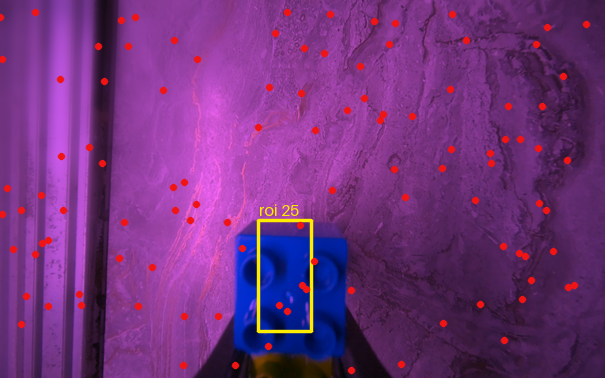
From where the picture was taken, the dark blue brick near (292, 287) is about 0.06 m away.
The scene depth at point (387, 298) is 0.19 m.
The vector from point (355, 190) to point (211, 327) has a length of 0.17 m.
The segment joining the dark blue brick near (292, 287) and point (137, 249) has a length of 0.19 m.
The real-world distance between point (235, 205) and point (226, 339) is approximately 0.12 m.
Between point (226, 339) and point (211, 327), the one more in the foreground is point (226, 339).
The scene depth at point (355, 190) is 0.18 m.
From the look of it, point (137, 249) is 0.19 m from the camera.
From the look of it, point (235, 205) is 0.18 m from the camera.
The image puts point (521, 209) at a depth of 0.18 m.
